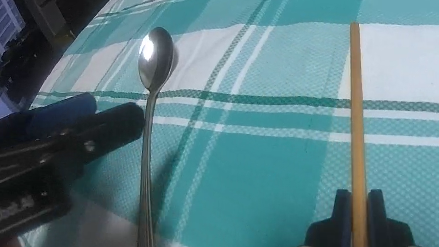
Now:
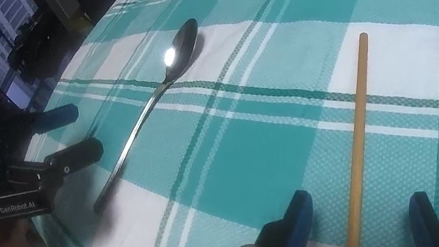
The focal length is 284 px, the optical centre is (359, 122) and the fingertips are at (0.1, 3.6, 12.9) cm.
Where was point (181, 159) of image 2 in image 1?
[161, 182]
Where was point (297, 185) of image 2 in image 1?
[308, 211]
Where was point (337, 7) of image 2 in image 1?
[340, 8]
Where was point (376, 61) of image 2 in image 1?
[391, 64]
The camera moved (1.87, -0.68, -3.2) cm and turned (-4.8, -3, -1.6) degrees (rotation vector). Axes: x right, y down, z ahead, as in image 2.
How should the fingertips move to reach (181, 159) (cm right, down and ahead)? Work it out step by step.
Same point in image 1: (161, 182)
Lens distortion: too large to triangulate
Depth by eye ≈ 17.7 cm
Right of the camera ≈ -13.0 cm
Down from the camera ≈ 2.7 cm
Offset = (right, down, depth) − fingertips = (-13.0, 2.7, 17.7) − (0.1, 3.6, 12.9) = (-13.1, -0.9, 4.8) cm
Between the fingers? no
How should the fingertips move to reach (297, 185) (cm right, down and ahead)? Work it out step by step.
Same point in image 1: (308, 211)
Lens distortion: small
Without the rotation = (308, 211) rotated by (4.8, 3, 1.6) degrees = (322, 184)
Parallax in x = 322 − 297 = 25 px
Pixels from centre = 322 − 359 = -37 px
Depth = (focal length × move right − pixels from centre × move ahead) / parallax = (284 × 1.87 − (-37) × (-3.2)) / 25 = (531.08 − 118.4) / 25 = 412.68 / 25 = 16.5 cm
Right of the camera ≈ -3.7 cm
Down from the camera ≈ 3.8 cm
Offset = (right, down, depth) − fingertips = (-3.7, 3.8, 16.5) − (0.1, 3.6, 12.9) = (-3.8, 0.2, 3.6) cm
Between the fingers? no
